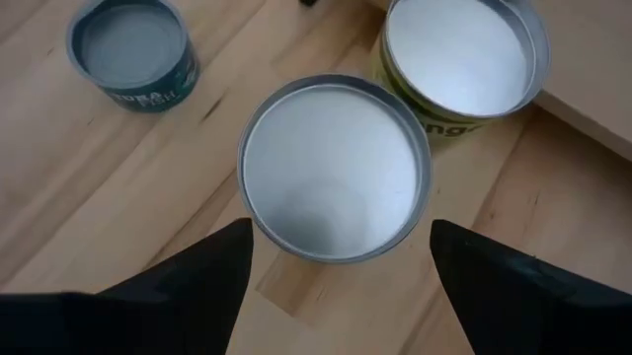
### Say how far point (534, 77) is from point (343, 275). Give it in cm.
14.9 centimeters

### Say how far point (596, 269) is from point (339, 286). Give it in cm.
18.1 centimeters

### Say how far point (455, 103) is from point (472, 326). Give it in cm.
10.7 centimeters

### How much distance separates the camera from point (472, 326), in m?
0.085 meters

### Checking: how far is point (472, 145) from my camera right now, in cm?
22.6 centimeters

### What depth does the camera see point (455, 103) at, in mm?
154 millimeters

